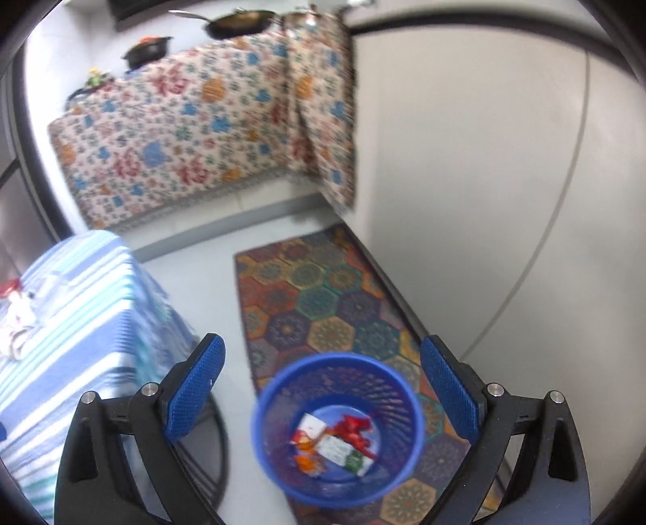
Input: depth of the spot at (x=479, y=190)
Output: 0.297 metres.
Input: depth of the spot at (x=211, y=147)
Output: 0.745 metres.
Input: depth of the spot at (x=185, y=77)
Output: 0.536 metres.
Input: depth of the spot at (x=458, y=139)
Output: 0.298 metres.
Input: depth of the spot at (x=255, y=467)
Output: 0.440 metres.
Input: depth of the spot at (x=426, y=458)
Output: 0.416 metres.
